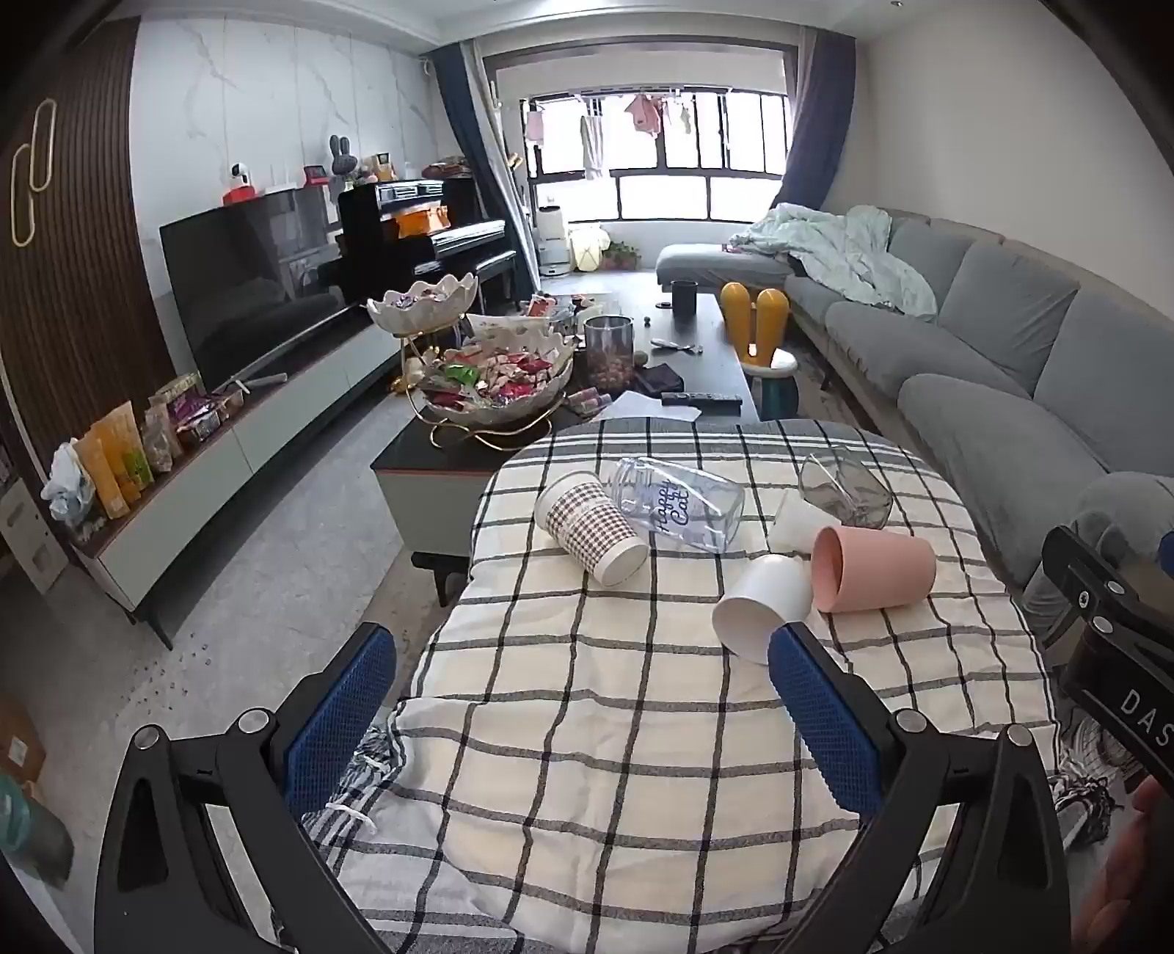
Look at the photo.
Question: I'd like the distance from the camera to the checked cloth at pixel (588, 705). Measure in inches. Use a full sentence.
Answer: Relative to the camera, the checked cloth at pixel (588, 705) sits at a depth of 11.9 inches.

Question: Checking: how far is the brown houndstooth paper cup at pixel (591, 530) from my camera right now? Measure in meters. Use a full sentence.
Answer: The range from the camera to the brown houndstooth paper cup at pixel (591, 530) is 0.374 meters.

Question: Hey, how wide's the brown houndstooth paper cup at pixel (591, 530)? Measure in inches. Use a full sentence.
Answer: For the brown houndstooth paper cup at pixel (591, 530), the width is 2.3 inches.

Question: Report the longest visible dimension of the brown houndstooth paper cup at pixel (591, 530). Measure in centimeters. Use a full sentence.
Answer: At its longest, the brown houndstooth paper cup at pixel (591, 530) measures roughly 10.7 centimeters.

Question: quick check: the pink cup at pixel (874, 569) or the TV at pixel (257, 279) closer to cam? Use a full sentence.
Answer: Weighing the pink cup at pixel (874, 569) against the TV at pixel (257, 279) for camera distance, the nearer is the pink cup.

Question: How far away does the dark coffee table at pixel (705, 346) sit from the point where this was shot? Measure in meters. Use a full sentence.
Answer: The camera is separated from the dark coffee table at pixel (705, 346) by 1.106 meters.

